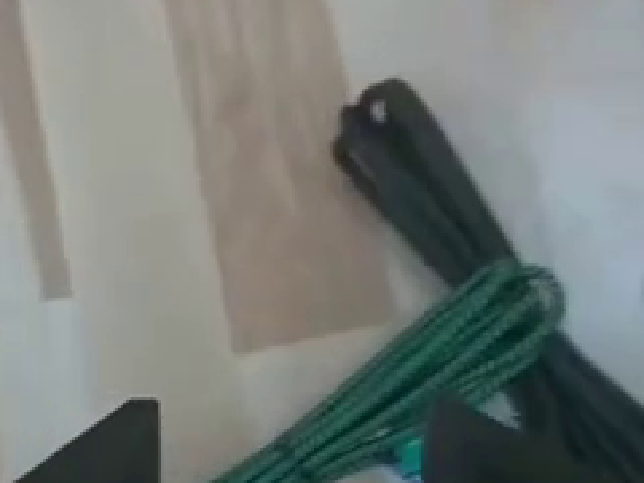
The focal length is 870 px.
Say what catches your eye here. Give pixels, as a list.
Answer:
- black-and-green cord [427, 374]

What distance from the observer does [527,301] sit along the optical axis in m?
0.21

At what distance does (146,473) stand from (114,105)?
18.6 centimetres

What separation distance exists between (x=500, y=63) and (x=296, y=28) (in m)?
0.06

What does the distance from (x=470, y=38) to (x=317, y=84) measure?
0.04 meters

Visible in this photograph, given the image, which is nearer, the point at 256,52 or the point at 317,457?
the point at 317,457

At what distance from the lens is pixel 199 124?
0.831 feet

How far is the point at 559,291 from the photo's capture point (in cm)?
21.4

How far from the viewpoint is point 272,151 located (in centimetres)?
25.1

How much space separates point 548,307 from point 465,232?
0.03m

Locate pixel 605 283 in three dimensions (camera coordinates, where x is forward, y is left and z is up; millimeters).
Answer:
(243, -75, -11)

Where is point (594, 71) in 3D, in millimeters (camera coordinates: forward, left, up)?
(250, -73, 46)

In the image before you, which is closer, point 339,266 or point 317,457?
point 317,457

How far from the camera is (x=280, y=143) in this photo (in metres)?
0.25

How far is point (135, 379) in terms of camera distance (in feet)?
0.80

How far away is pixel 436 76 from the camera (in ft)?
0.83

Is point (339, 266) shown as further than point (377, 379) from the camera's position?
Yes

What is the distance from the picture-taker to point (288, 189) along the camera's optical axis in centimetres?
25.0
